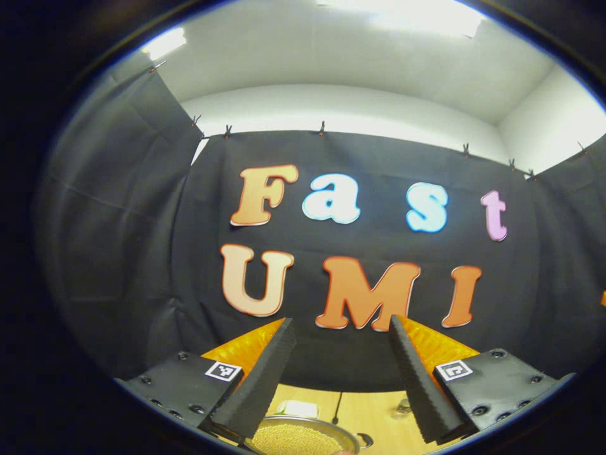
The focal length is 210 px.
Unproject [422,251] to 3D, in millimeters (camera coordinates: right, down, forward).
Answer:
(410, 94, 605)

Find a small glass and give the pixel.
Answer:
(402, 407)

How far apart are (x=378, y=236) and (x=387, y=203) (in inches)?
5.92

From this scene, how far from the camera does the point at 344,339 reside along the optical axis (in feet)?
2.107

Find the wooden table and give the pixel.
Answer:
[371,411]

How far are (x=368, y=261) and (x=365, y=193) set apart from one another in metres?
0.286

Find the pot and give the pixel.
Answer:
[298, 436]

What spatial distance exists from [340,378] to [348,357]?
13.3 cm

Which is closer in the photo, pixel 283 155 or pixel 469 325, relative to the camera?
pixel 469 325

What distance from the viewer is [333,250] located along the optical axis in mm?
702

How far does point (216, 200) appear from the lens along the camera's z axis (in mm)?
891

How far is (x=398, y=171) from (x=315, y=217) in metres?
0.400

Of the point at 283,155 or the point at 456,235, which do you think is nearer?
the point at 456,235

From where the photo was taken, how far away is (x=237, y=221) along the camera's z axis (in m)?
0.829

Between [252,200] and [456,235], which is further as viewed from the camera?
[252,200]

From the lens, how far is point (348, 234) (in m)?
0.701

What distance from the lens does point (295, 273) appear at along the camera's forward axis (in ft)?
2.405

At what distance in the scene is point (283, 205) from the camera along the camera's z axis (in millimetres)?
781

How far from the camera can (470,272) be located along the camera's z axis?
51.5 cm

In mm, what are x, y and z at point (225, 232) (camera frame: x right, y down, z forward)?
(-346, 22, 853)
